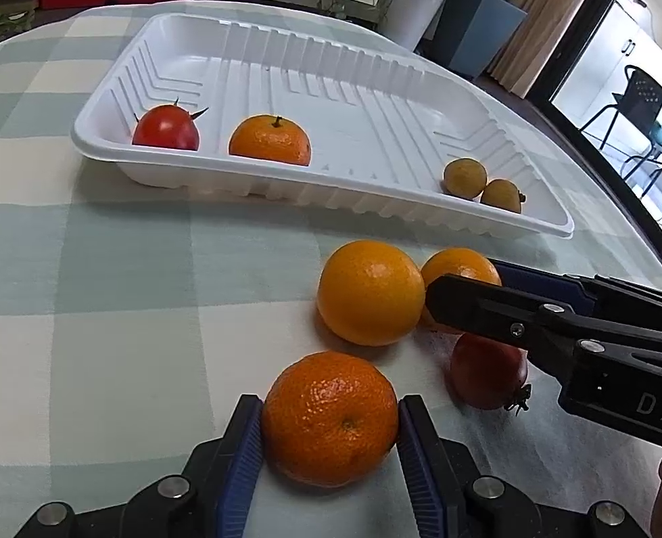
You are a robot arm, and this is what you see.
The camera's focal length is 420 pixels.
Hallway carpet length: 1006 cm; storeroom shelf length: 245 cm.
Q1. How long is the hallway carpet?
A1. 1006 cm

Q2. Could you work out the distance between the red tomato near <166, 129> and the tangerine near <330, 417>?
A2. 5.7 inches

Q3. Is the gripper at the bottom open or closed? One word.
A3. Closed

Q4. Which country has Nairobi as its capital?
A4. Kenya

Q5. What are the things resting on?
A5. They are on a table covered with a pale green and white checked cloth.

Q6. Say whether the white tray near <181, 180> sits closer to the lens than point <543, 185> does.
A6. yep

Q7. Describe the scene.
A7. A black gripper holds an orange citrus fruit above a table with a checked cloth. More orange fruits and a dark red fruit lie nearby, and a white plastic tray behind them holds a red tomato-like fruit, a small orange fruit and two brownish-green fruits. A second black gripper reaches in from the right.

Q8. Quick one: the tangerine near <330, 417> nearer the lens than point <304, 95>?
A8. yep

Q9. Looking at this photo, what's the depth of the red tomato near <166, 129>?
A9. 6.8 inches

